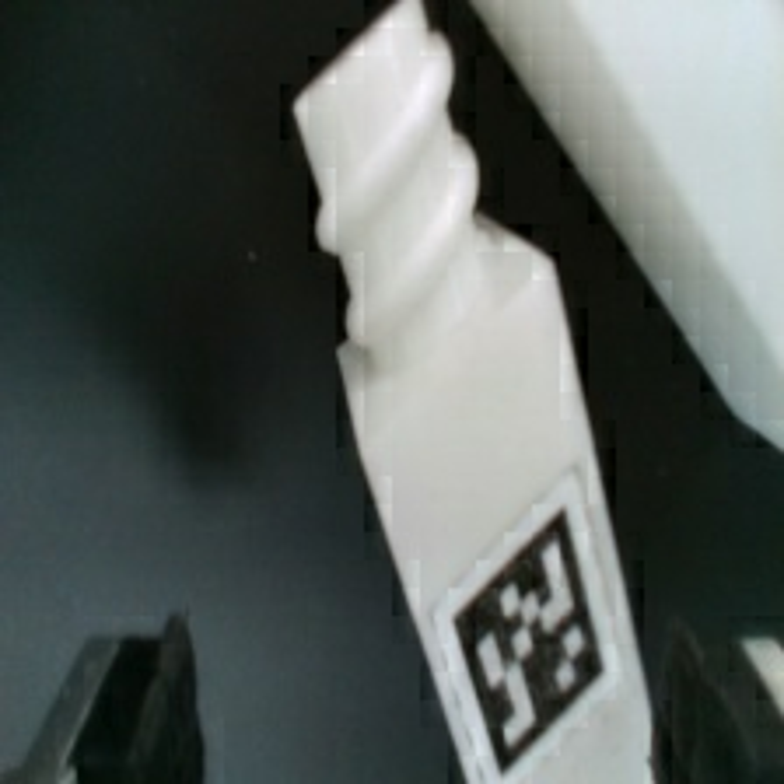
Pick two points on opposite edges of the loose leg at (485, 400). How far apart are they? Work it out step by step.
Actual size ~ 3.4 cm
Opposite edges: (356, 429), (578, 380)
Size in pixels = sqrt((578 - 356)**2 + (429 - 380)**2) = 227 px
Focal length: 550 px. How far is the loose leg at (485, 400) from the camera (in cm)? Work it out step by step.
Distance = focal length * actual size / size in pixels = 550 * 3.4 / 227 = 8.2 cm
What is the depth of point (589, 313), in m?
0.11
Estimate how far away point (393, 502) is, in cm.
8.1
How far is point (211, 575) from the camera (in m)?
0.10
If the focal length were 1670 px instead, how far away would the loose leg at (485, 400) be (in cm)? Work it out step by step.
Distance = focal length * actual size / size in pixels = 1670 * 3.4 / 227 = 25.0 cm
